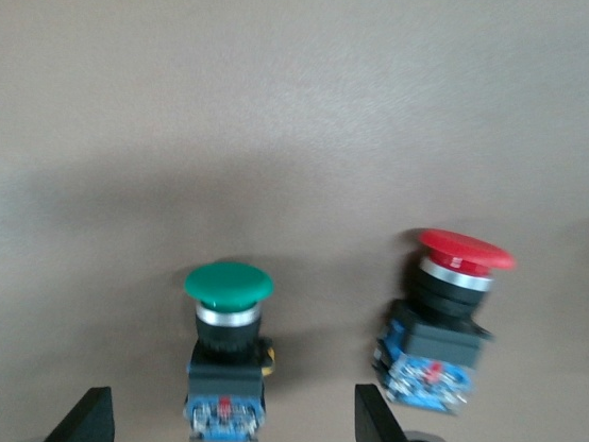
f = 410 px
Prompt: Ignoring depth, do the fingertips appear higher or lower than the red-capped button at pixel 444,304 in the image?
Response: Lower

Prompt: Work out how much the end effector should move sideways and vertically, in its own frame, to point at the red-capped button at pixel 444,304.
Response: 3.5 in right, 1.3 in up

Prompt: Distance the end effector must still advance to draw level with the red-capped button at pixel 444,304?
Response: 0.5 in

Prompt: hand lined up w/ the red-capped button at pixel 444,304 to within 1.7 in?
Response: No

